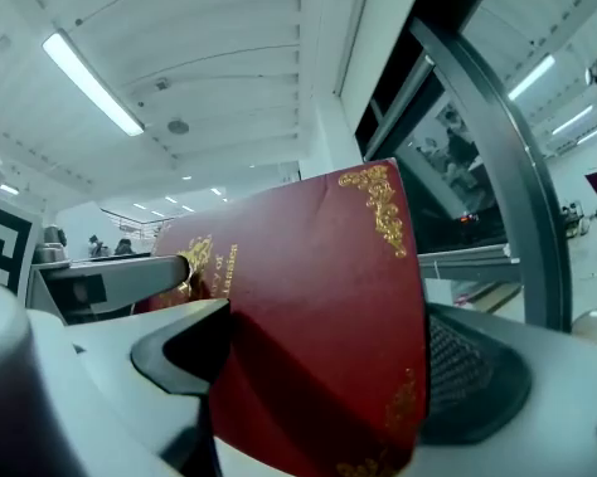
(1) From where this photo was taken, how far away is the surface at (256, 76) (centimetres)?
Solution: ~132 centimetres
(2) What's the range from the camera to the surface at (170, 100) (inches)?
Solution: ~56 inches
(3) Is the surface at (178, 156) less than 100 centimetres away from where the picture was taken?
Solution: no
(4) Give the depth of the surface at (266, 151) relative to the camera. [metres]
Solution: ~2.37 metres
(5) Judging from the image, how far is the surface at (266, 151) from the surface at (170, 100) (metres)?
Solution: ~1.31 metres
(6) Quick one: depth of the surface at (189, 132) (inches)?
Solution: ~77 inches
